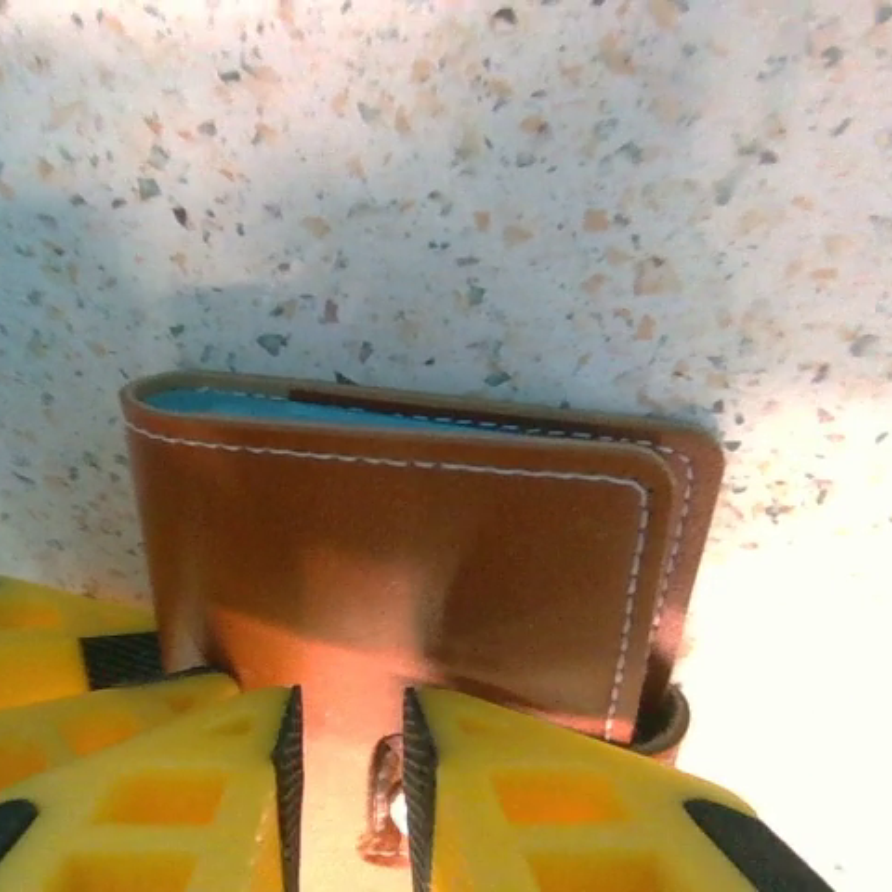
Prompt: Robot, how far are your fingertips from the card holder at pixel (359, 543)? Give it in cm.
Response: 2.3cm

